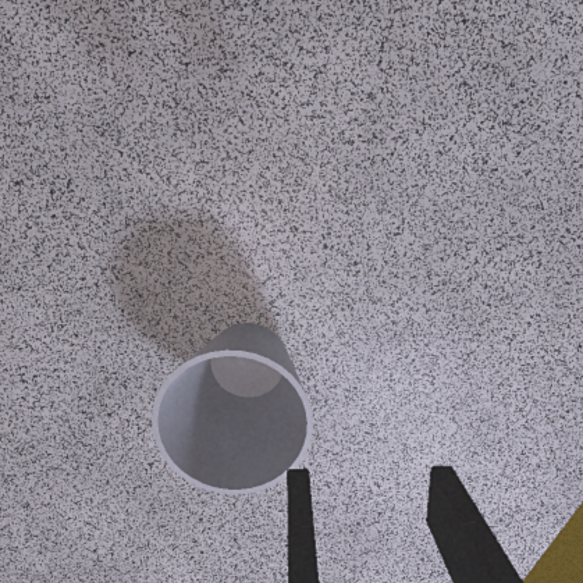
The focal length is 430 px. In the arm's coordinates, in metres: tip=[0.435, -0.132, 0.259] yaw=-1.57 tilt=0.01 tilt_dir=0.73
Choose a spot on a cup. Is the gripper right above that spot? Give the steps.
Cup: pixel (234, 413)
Going straight down, the gripper lands at: (319, 314)
Gap right in the picture ≈ -0.057 m
Gap up in the picture ≈ -0.059 m
Picture right, in the arm's axes = (cos(yaw), sin(yaw)) = (cos(-1.57), sin(-1.57)) = (0.001, -1.000)
Picture up, in the arm's axes = (-sin(yaw), cos(yaw)) = (1.000, 0.001)
Move = gap right × picture right + gap up × picture up = -0.057 × (0.001, -1.000) + (-0.059) × (1.000, 0.001) = (-0.059, 0.057) m
Goal = tip + move = (0.435, -0.132) + (-0.059, 0.057) = (0.376, -0.075) m
Distance to move = √((-0.059)² + 0.057²) = 0.082 m
Lined up (within 0.02 m)? 0.082 ≥ 0.02, so no
